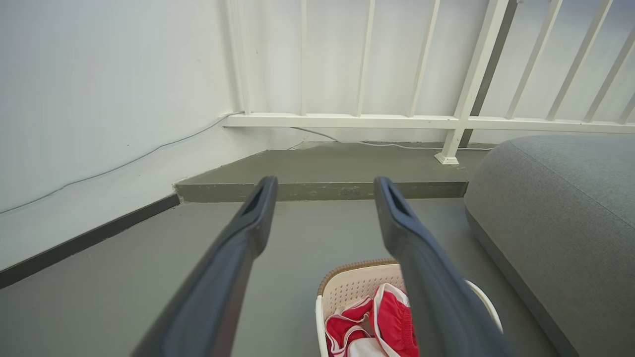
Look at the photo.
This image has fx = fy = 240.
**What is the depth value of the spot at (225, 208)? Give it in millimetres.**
About 815 mm from the camera.

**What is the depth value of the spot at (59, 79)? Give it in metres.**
The spot at (59, 79) sits about 0.493 m away.

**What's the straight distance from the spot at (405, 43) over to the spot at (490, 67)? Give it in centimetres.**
roughly 37.9 cm

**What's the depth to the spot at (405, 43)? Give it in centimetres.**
I'd estimate 97.8 cm.

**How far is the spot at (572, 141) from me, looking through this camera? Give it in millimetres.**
It's about 536 mm away.

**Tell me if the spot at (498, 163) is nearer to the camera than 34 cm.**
nope

